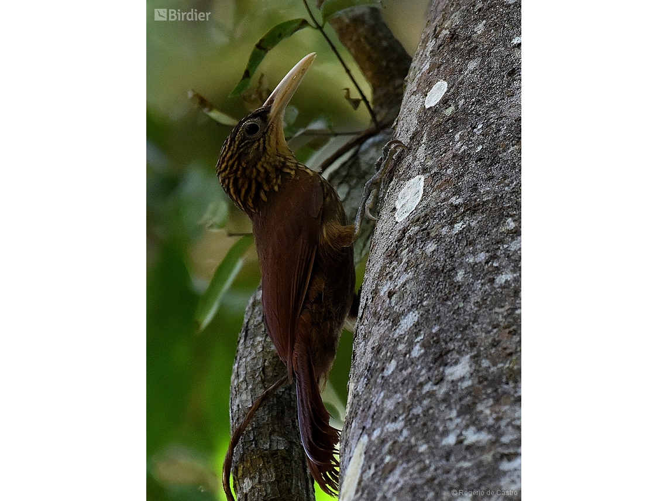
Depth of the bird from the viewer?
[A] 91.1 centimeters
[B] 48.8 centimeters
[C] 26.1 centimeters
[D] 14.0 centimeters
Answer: B
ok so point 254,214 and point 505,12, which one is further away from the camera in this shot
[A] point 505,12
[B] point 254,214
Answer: B
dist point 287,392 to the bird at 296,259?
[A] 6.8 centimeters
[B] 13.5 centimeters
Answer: A
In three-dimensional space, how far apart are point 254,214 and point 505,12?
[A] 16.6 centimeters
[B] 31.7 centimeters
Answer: A
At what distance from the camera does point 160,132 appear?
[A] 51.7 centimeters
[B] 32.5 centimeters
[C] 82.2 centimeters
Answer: A
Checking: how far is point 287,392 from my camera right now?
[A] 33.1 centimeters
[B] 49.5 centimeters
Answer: B
